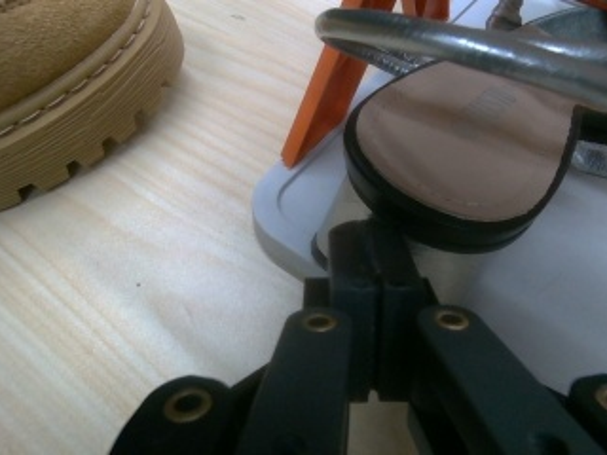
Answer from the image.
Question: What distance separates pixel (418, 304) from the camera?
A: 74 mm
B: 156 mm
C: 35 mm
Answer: A

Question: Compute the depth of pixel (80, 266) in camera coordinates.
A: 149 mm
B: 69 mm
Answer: A

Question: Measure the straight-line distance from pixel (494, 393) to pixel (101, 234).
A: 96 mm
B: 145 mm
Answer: B

